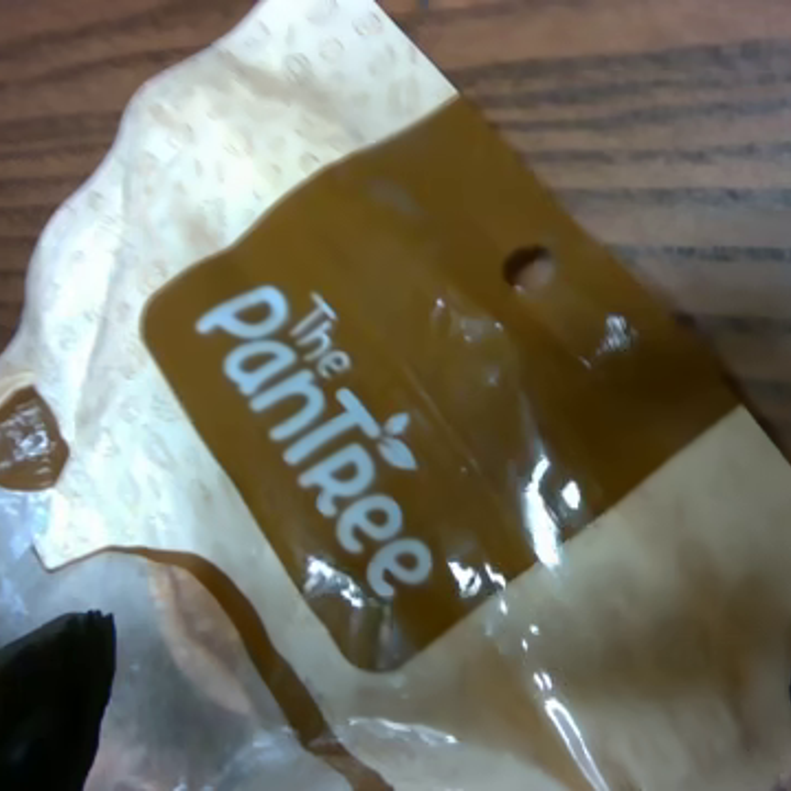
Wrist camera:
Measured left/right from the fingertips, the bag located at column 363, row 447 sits 15 mm left.
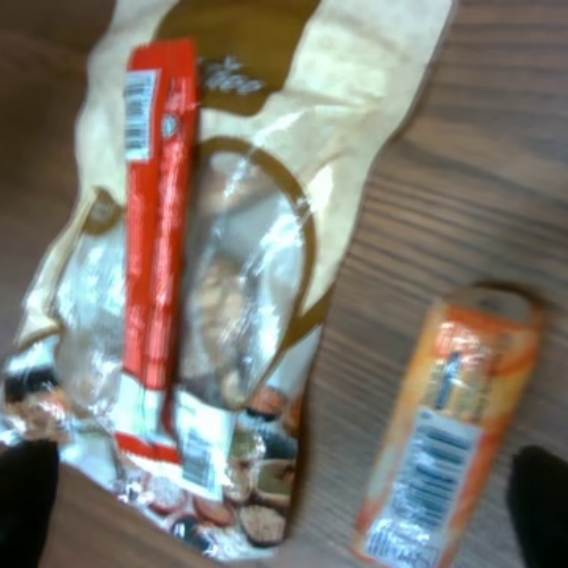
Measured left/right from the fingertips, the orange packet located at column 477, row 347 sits 44 mm right.
